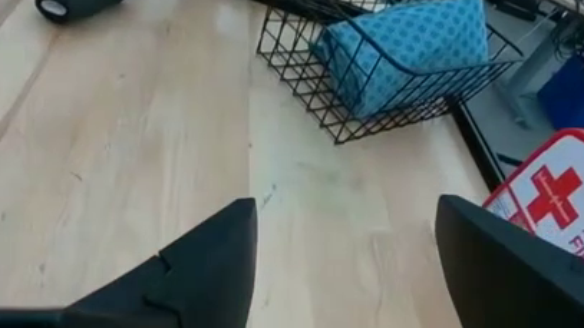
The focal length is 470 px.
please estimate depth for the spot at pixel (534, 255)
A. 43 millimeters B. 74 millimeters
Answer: B
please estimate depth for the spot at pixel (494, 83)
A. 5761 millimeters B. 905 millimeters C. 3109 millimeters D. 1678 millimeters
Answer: C
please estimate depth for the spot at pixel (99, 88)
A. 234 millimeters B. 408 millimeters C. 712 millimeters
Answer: B
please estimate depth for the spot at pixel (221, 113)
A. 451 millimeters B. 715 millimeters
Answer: A
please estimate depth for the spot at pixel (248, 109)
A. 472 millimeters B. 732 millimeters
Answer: A
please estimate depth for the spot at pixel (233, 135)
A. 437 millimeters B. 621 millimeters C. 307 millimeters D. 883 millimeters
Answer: A
